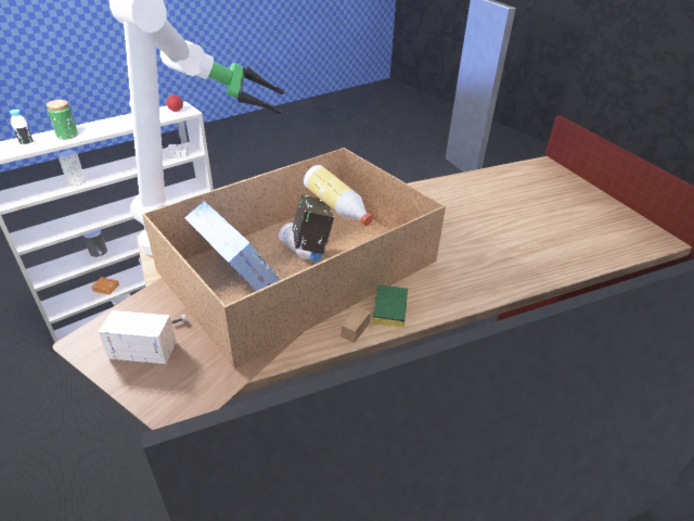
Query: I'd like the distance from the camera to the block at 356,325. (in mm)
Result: about 1103 mm
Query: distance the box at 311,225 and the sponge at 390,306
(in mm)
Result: about 264 mm
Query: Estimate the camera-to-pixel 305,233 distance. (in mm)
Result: about 1200 mm
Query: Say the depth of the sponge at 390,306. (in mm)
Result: about 1166 mm
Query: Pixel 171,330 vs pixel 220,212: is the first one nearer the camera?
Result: yep
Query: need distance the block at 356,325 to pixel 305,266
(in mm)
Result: about 273 mm
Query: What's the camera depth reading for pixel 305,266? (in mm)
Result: about 1311 mm
